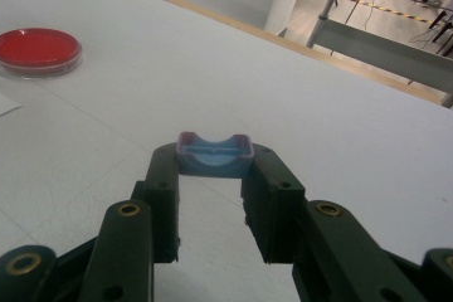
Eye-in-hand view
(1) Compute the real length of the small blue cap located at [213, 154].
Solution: 2.2cm
